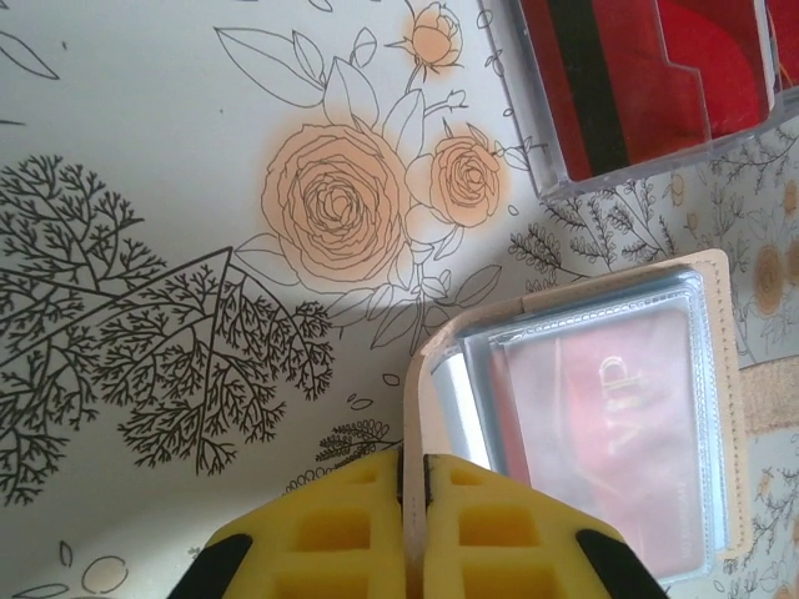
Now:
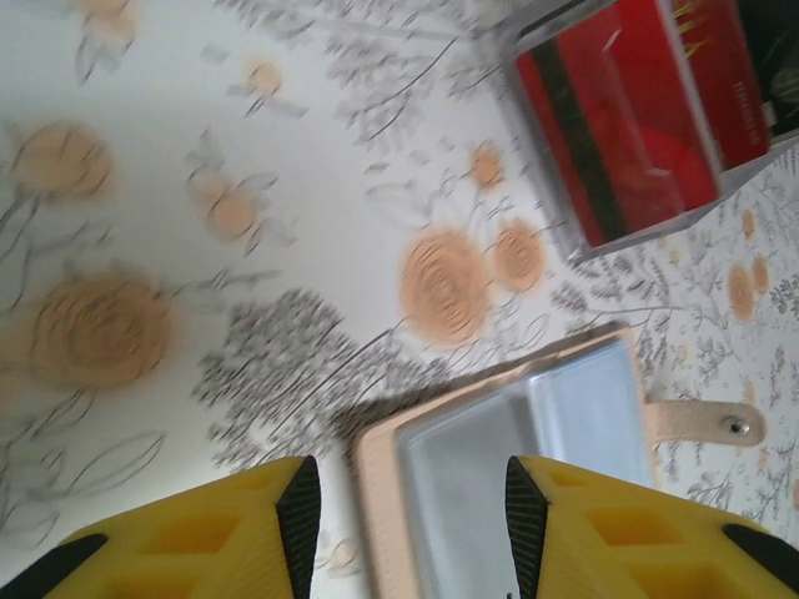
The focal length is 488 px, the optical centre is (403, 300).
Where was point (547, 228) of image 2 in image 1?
[515, 148]
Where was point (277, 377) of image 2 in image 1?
[3, 290]
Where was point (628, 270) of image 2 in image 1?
[627, 226]
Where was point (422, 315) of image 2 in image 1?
[292, 234]
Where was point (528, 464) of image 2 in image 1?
on the gripper
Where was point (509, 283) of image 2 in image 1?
[447, 213]
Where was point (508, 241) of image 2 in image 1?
[453, 153]
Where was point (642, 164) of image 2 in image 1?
[658, 58]
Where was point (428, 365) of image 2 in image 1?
[293, 309]
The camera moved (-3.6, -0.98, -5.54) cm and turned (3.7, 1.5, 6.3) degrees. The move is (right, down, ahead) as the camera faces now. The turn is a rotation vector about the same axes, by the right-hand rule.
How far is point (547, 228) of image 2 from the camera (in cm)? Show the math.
Same point in image 1: (515, 148)
Lens distortion: small
With the camera's turn undone = (515, 148) rotated by (-3.7, -1.5, -6.3) degrees = (485, 172)
Disparity in x = 485 - 547 = -62 px
Pixels from centre = 485 - 403 = 82 px
Depth = (focal length * move right - pixels from centre * move ahead) / disparity = (488 * (-3.6) - 82 * (-5.54)) / (-62) = (-1756.8 - (-454.28)) / (-62) = -1302.52 / (-62) = 21.0 cm
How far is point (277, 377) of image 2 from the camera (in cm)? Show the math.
Same point in image 1: (3, 290)
Lens distortion: small
With the camera's turn undone = (3, 290) rotated by (-3.7, -1.5, -6.3) degrees = (-17, 367)
Disparity in x = -17 - 277 = -294 px
Pixels from centre = -17 - 403 = -420 px
Depth = (focal length * move right - pixels from centre * move ahead) / disparity = (488 * (-3.6) - (-420) * (-5.54)) / (-294) = (-1756.8 - 2326.8) / (-294) = -4083.6 / (-294) = 13.9 cm
